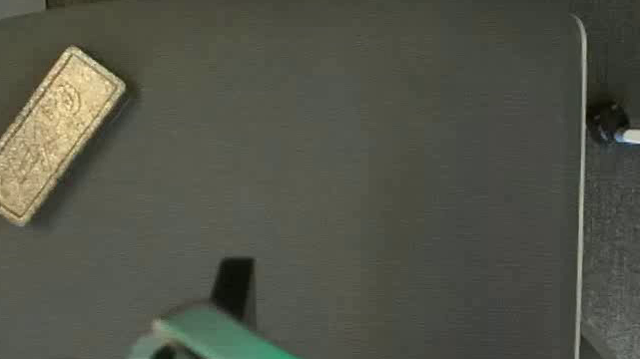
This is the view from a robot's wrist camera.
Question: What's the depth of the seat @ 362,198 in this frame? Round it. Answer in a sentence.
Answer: It's roughly 53cm from the lens.

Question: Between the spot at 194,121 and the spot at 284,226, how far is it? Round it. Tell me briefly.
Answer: Estimated: 10cm.

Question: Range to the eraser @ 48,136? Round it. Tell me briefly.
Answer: Approximately 51cm.

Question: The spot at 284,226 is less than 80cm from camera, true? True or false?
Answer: true

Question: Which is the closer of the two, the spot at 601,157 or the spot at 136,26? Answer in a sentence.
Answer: The spot at 136,26 is nearer the lens.

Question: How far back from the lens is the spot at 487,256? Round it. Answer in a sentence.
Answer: The depth is 53cm.

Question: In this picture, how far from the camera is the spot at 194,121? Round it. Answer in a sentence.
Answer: I'd estimate 53cm.

